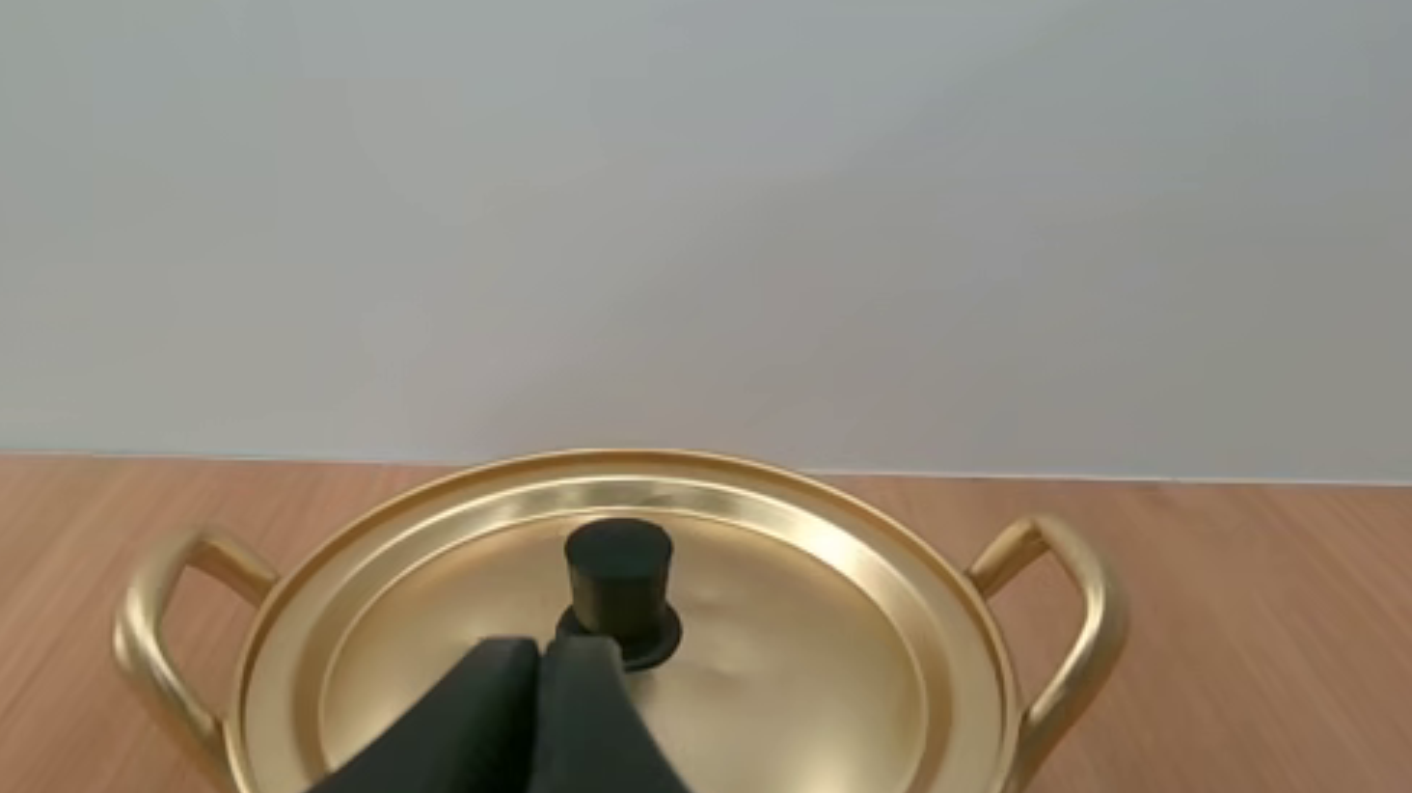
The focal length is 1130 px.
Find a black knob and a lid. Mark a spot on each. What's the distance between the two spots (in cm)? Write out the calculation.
Black knob: at (620, 560), depth ≈ 23.7 cm
Lid: at (826, 684), depth ≈ 24.4 cm
Gap across the image ≈ 5.2 cm
Depth gap = 24.4 - 23.7 = 0.7 cm
Distance = √(gap across the image² + depth gap²) = √(5.2² + 0.7²) = 5.2 cm
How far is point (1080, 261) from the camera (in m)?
0.409
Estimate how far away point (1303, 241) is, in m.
0.406
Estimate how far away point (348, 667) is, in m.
0.253
